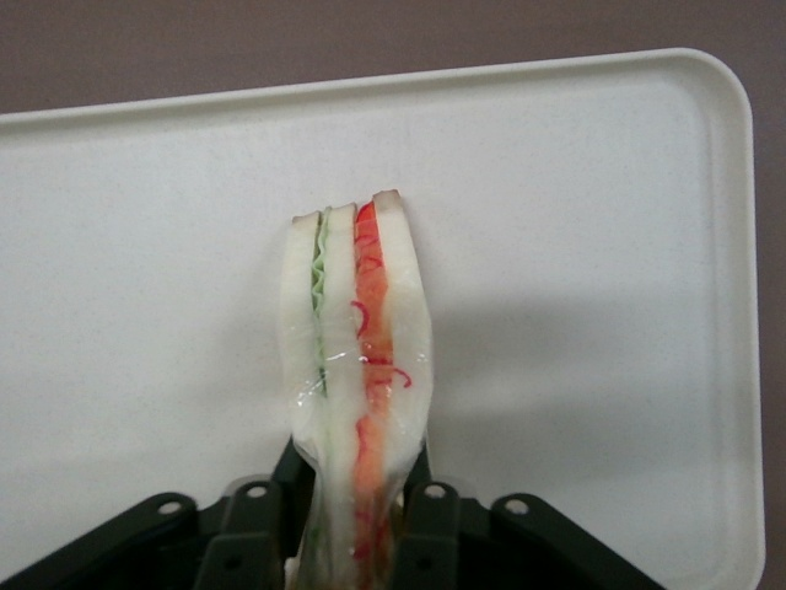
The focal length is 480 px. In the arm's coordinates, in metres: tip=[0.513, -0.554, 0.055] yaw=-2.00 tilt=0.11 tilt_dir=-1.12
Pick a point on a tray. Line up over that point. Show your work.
Tray: pixel (577, 191)
Spot straight below the gripper: (360, 454)
Error right in the picture ≈ 0.098 m
Error up in the picture ≈ 0.096 m
Picture right, in the arm's axes = (cos(yaw), sin(yaw)) = (cos(-2.00), sin(-2.00)) = (-0.416, -0.909)
Picture up, in the arm's axes = (-sin(yaw), cos(yaw)) = (0.909, -0.416)
Move = error right × picture right + error up × picture up = 0.098 × (-0.416, -0.909) + 0.096 × (0.909, -0.416) = (0.046, -0.129) m
New position = tip + move = (0.513, -0.554) + (0.046, -0.129) = (0.559, -0.683) m
Distance to move = √(0.046² + (-0.129)²) = 0.137 m
Lined up before moving (within 0.02 m)? 0.137 ≥ 0.02, so no
